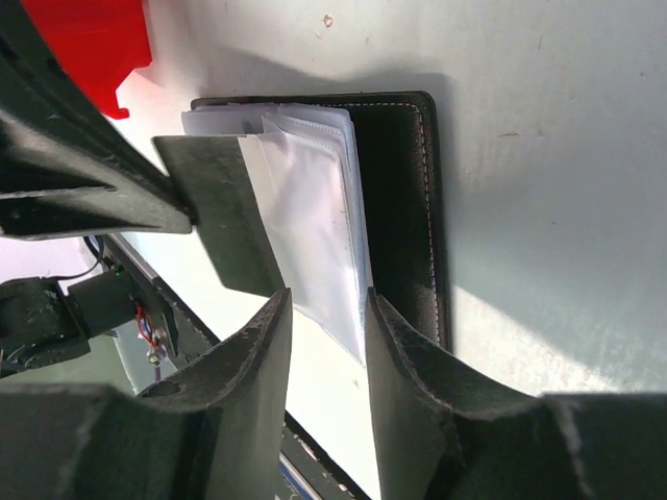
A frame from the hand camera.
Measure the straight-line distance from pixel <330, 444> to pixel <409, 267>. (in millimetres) 171 mm
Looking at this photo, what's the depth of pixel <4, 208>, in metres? 0.185 m
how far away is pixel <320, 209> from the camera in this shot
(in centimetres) 16.7 cm
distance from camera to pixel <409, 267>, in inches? 6.0 in
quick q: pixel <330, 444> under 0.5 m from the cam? Yes
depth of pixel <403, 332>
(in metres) 0.105 m
